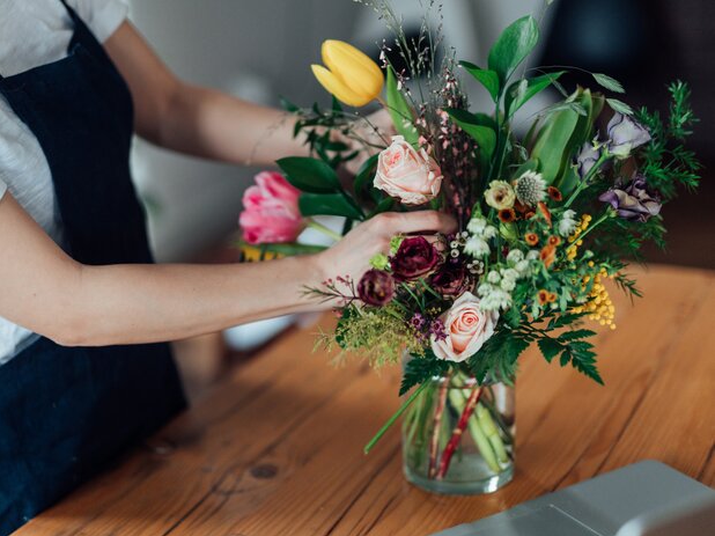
<question>Could you tell me the width of the glass vase? (in feet)</question>
<answer>~0.3 feet</answer>
